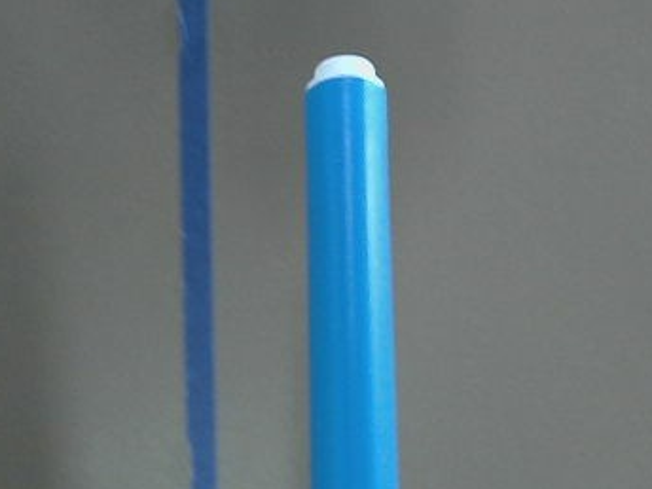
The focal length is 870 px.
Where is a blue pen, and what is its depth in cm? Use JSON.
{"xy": [353, 340], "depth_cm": 13.9}
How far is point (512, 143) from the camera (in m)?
0.31
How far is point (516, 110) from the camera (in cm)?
30.6
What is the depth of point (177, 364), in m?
0.30
